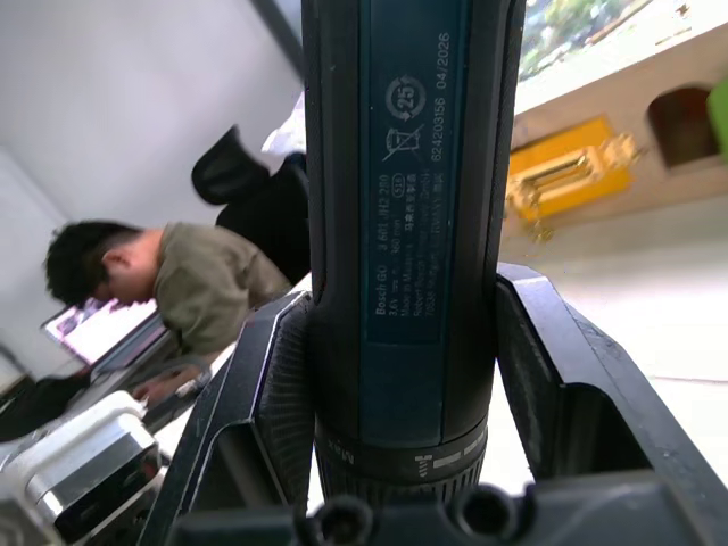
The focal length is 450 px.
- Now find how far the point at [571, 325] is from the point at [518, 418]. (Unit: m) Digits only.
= 0.018
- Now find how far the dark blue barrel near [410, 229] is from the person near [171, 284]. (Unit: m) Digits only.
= 1.052
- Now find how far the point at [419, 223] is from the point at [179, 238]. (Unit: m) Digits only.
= 1.100
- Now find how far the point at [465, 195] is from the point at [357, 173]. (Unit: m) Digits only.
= 0.017
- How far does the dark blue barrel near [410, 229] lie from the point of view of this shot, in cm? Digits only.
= 7.0
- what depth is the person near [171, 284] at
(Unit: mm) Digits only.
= 1021
